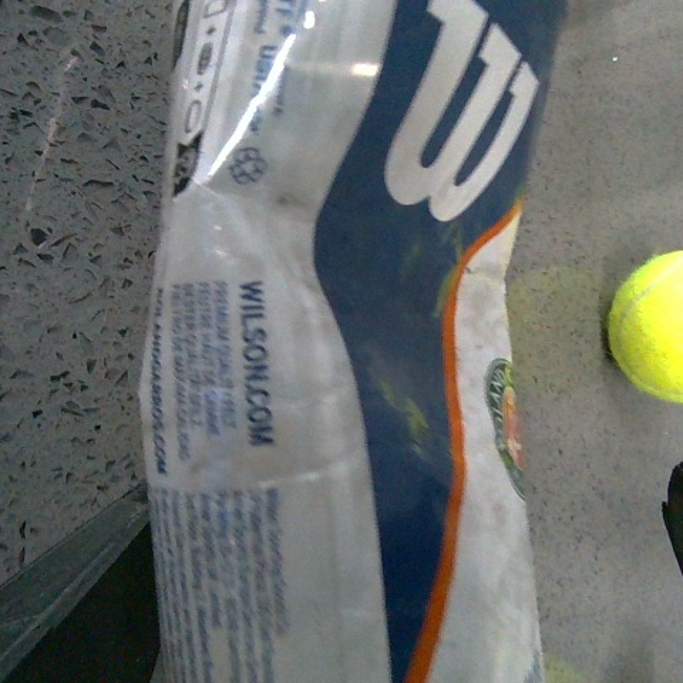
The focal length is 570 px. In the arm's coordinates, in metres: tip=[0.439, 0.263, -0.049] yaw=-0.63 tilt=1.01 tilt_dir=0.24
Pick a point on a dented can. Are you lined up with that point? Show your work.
Dented can: pixel (349, 357)
Where the gripper would land, going straight down: (420, 475)
Error right in the image: about -0.030 m
Error up in the image: about 0.016 m
Image right, in the arm's axes = (cos(yaw), sin(yaw)) = (cos(-0.63), sin(-0.63)) = (0.808, -0.589)
Image up, in the arm's axes = (-sin(yaw), cos(yaw)) = (0.589, 0.808)
Move = error right * image right + error up * image up = -0.030 * (0.808, -0.589) + 0.016 * (0.589, 0.808) = (-0.015, 0.031) m
New position = tip + move = (0.439, 0.263) + (-0.015, 0.031) = (0.424, 0.294) m
Distance to move = sqrt((-0.015)^2 + 0.031^2) = 0.034 m
Lined up (within 0.02 m)? 0.034 >= 0.02, so no
